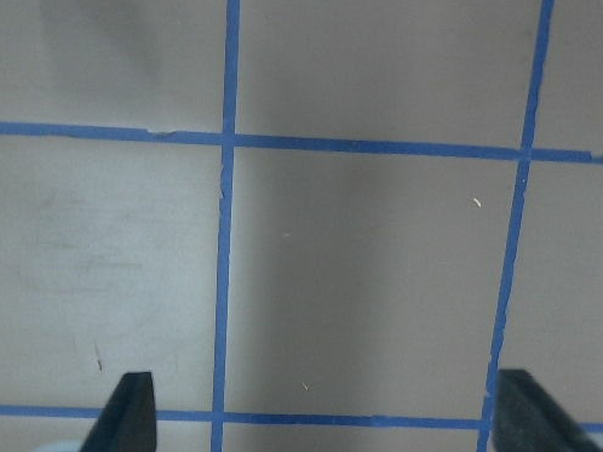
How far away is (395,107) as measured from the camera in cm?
44.8

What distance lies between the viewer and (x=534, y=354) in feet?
1.63

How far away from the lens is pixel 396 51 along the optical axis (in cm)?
44.0

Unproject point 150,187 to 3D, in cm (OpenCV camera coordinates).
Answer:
(-12.0, -3.1, 44.7)

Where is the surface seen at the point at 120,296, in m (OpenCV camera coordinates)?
(-0.150, 0.058, 0.462)

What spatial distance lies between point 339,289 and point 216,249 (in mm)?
108

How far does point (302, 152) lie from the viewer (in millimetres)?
450

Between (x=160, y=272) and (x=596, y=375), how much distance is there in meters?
0.39

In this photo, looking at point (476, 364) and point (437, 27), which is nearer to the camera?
point (437, 27)

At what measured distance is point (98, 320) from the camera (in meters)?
0.47

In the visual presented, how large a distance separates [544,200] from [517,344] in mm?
126

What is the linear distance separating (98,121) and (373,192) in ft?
0.73

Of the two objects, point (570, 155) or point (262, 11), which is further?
point (570, 155)

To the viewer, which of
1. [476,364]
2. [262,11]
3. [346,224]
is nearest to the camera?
[262,11]

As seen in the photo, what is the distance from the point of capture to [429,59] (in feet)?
1.45

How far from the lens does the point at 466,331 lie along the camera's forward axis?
48.8 cm

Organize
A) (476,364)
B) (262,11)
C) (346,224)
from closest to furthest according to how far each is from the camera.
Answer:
(262,11), (346,224), (476,364)

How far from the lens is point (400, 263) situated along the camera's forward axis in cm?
47.2

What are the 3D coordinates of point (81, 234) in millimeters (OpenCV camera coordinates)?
(-177, 7, 450)

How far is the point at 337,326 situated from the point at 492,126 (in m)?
0.20

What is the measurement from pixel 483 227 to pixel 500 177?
0.04m

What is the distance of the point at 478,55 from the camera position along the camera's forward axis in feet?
1.46

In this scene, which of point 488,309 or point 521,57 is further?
point 488,309
